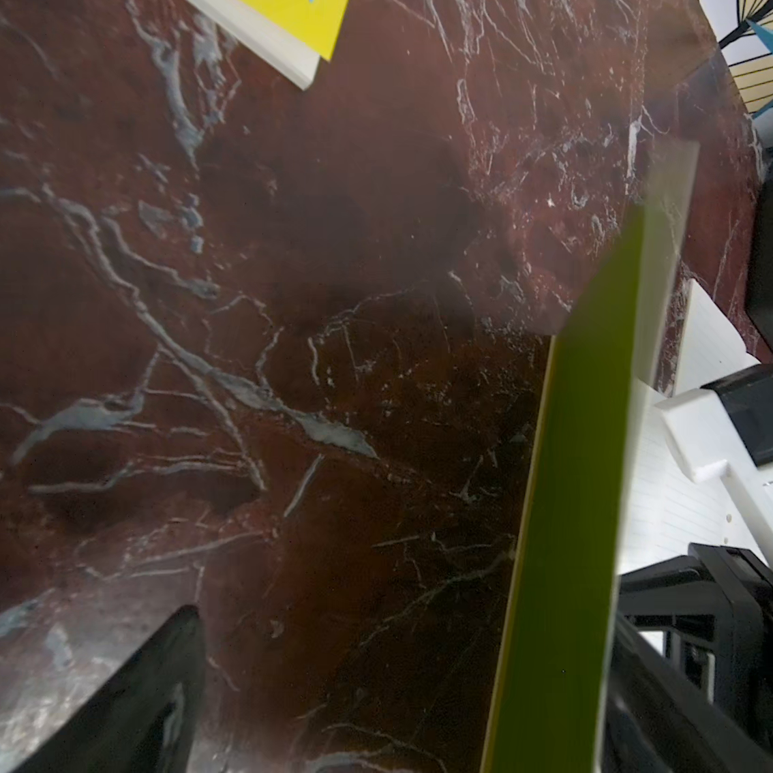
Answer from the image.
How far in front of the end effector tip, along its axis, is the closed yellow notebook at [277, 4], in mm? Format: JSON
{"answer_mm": 91}
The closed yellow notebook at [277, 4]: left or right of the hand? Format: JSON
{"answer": "left"}
